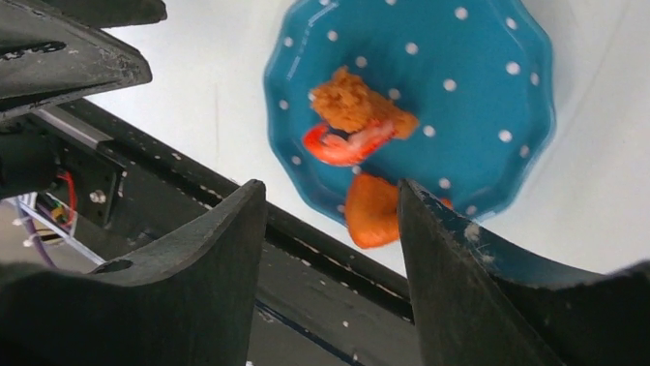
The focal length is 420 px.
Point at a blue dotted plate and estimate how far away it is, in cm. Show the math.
Pixel: (415, 15)
Endpoints: (265, 87), (550, 77)
Apparent size = sqrt((550 - 265)^2 + (87 - 77)^2) = 285 px
Physical size ≈ 19.2 cm
Distance from the camera = focal length * physical size / apparent size = 420 * 19.2 / 285 = 28.3 cm
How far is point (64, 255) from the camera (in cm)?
46.8
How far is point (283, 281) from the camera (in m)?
0.357
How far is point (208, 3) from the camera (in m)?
0.353
